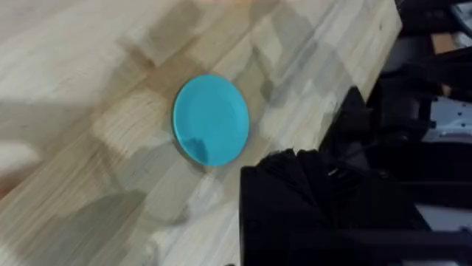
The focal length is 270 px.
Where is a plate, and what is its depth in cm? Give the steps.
Pixel: (212, 119)
Opposite edges: (210, 74), (210, 166)
Apparent size = 166 - 74 = 92 px
Real size ≈ 11.5 cm
Depth = focal length × real size / apparent size = 270 × 11.5 / 92 = 33.8 cm
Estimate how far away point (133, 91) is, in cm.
28.5
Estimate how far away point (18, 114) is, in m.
0.222
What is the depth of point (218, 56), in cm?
36.1
